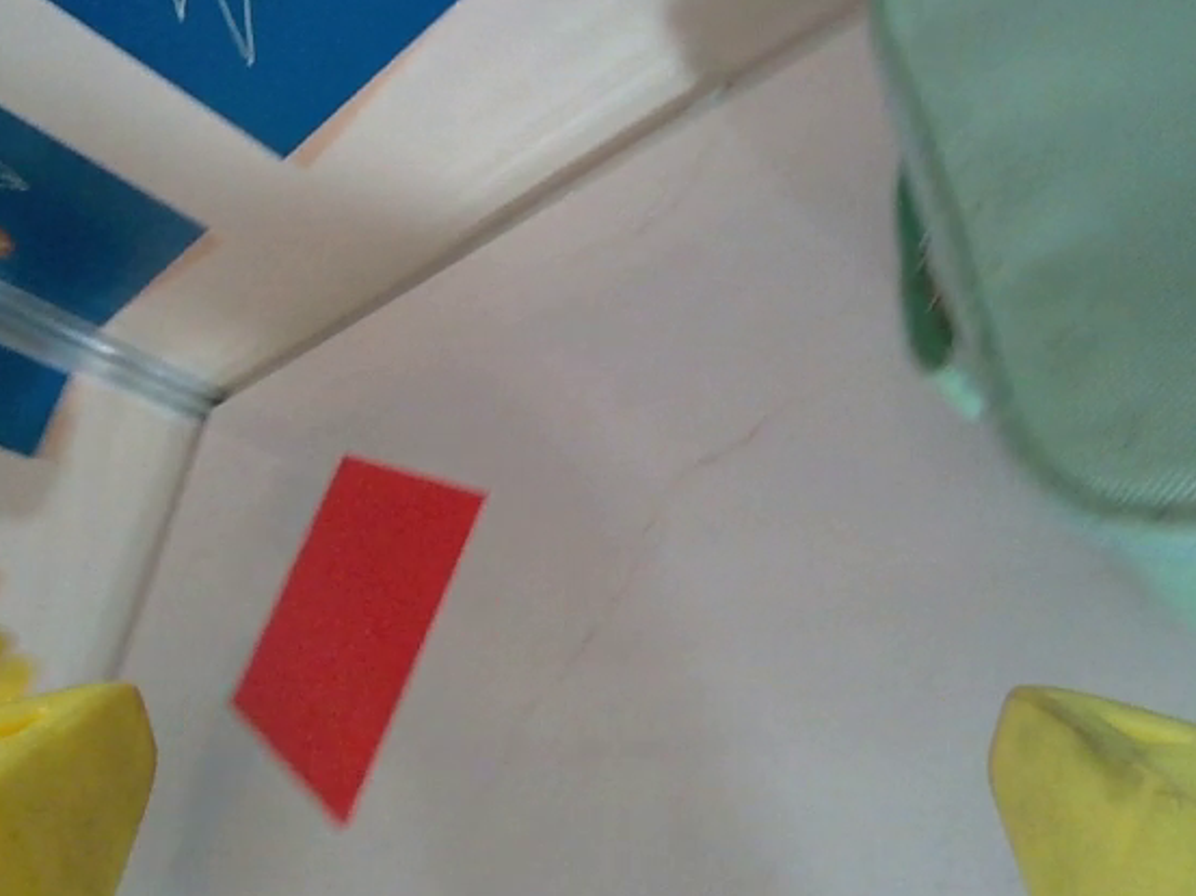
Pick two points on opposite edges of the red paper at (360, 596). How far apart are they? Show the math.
Real size ≈ 19.0 cm
Opposite edges: (290, 762), (411, 477)
Apparent size = √((411 - 290)² + (762 - 477)²) = 310 px
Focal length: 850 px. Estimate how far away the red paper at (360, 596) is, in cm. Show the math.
Distance from the camera = focal length × real size / apparent size = 850 × 19.0 / 310 = 52.1 cm
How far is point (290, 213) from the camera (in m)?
0.68
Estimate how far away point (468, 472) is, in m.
0.52
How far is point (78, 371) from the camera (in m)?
0.88
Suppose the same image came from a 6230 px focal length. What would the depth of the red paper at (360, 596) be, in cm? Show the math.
Distance from the camera = focal length × real size / apparent size = 6230 × 19.0 / 310 = 381.8 cm
